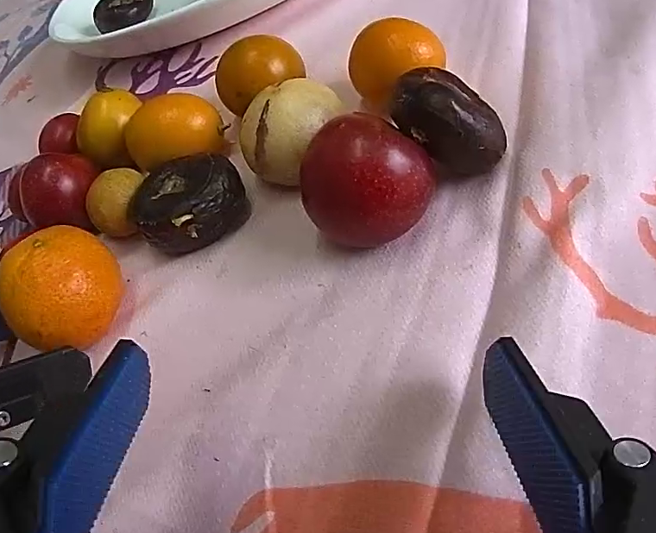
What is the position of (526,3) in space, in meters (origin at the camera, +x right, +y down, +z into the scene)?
(0.094, -0.120, 0.214)

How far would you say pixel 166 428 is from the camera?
0.497 ft

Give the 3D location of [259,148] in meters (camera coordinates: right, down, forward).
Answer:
(-0.024, -0.041, 0.180)

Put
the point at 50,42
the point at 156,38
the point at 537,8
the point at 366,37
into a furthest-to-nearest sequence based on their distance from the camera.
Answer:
the point at 50,42 → the point at 156,38 → the point at 537,8 → the point at 366,37

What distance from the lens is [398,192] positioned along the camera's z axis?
0.147m

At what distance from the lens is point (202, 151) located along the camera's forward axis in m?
0.203

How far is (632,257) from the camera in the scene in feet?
0.443

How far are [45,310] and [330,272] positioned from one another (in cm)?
9.5

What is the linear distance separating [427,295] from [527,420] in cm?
6.4

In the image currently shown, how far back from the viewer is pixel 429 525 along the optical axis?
114 millimetres

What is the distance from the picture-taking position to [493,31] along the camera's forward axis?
0.690 ft

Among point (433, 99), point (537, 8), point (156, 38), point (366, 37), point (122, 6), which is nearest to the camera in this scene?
point (433, 99)

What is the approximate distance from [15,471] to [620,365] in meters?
0.134

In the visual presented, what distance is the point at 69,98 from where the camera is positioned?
0.985 ft

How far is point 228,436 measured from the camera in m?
0.144

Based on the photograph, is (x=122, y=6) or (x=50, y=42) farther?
(x=50, y=42)

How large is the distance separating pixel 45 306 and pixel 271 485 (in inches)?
3.63

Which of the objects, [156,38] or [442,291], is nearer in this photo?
[442,291]

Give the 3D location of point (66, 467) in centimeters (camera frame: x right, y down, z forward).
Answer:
(-4.2, 3.4, 7.4)

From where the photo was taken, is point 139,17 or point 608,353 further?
point 139,17

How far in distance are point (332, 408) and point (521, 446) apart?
59 millimetres

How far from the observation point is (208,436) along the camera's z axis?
0.478ft

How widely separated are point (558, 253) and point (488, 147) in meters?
0.039
